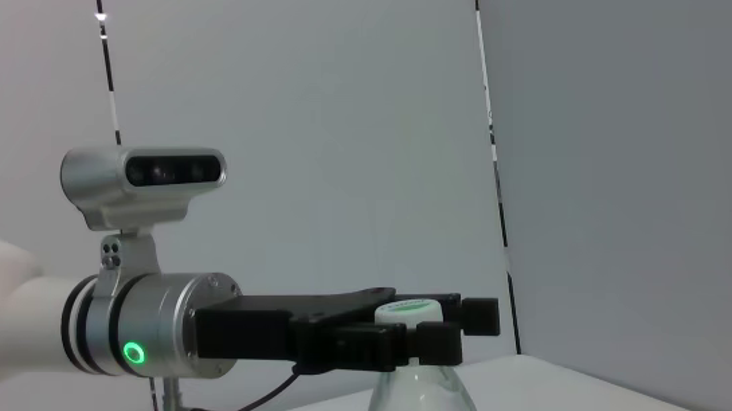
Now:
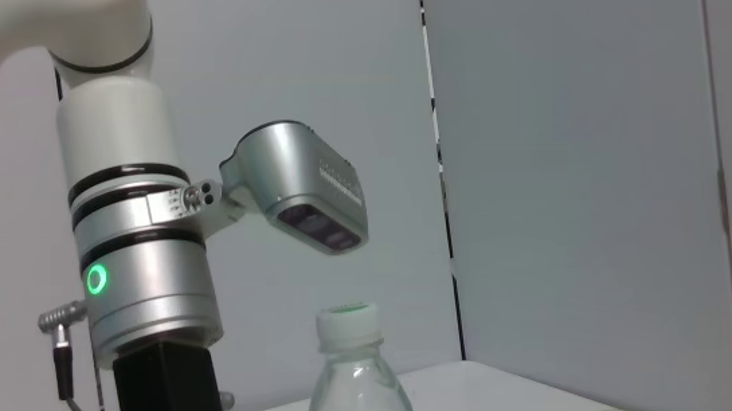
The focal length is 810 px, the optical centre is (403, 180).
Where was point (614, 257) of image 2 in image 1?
[682, 250]
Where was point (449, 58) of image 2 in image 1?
[503, 43]
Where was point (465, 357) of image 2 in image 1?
[520, 351]
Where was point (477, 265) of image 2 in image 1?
[533, 257]
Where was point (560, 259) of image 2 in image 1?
[623, 252]
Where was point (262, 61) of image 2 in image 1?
[312, 49]
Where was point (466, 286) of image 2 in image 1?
[522, 279]
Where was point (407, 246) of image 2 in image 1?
[461, 238]
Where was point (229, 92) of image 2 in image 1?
[279, 81]
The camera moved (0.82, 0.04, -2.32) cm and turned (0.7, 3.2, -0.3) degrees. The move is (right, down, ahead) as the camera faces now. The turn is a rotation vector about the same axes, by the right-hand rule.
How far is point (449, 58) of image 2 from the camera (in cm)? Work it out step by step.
Same point in image 1: (503, 43)
Lens distortion: small
Without the rotation = (503, 43) rotated by (-0.7, -3.2, 0.3) degrees = (458, 54)
Disparity in x = 458 − 449 = 9 px, too small to triangulate
Depth ≈ 93.4 cm
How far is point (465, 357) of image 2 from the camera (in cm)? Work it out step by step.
Same point in image 1: (520, 351)
Lens distortion: small
Without the rotation = (520, 351) rotated by (-0.7, -3.2, 0.3) degrees = (473, 361)
Disparity in x = 473 − 465 = 8 px, too small to triangulate
Depth ≈ 98.5 cm
